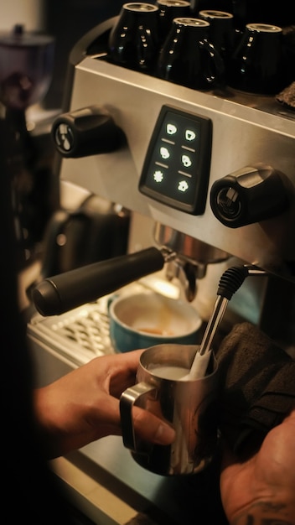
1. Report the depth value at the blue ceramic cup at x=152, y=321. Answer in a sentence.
The distance from the camera to the blue ceramic cup at x=152, y=321 is 108 cm.
